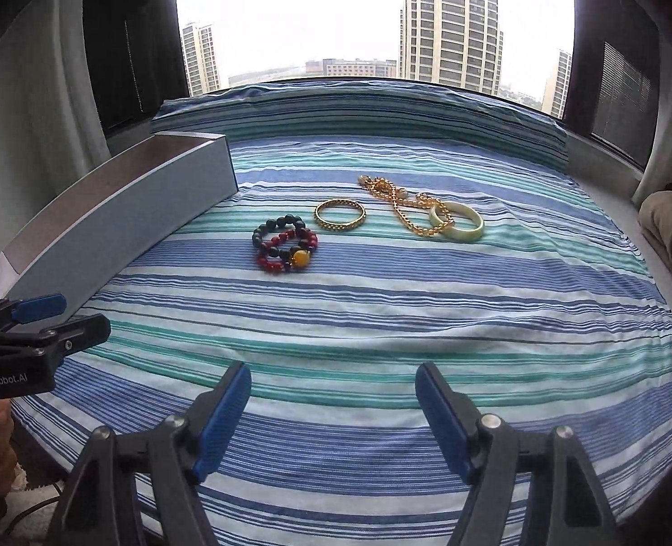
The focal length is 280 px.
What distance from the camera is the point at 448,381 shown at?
19.8 cm

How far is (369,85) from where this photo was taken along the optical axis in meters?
0.570

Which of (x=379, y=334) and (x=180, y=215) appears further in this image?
(x=180, y=215)

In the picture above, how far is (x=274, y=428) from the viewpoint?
0.176m

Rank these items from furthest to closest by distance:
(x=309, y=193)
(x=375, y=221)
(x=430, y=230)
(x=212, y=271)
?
(x=309, y=193), (x=375, y=221), (x=430, y=230), (x=212, y=271)

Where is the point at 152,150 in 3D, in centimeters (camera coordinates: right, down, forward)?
(-42.2, -29.3, 49.6)

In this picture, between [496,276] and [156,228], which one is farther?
[156,228]

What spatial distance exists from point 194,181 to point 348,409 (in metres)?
0.357

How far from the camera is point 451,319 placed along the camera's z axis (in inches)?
9.47

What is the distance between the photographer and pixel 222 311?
25.5 cm

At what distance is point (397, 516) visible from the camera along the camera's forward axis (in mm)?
126

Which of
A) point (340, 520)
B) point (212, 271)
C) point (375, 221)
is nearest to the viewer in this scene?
point (340, 520)

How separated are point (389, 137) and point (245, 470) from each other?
677 millimetres

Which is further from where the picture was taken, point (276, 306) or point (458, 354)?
point (276, 306)

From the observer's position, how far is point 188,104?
63.2cm

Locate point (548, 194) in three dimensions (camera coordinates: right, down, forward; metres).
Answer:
(0.440, -0.170, 0.435)

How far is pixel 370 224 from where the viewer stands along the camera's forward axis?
1.140 ft

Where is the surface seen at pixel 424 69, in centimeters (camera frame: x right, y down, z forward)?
(25.6, -59.7, 61.9)

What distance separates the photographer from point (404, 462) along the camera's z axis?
15.5 cm

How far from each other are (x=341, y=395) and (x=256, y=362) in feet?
0.252

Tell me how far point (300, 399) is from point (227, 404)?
0.390 feet

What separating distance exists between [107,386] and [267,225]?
267mm

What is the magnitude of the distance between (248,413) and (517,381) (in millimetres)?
226
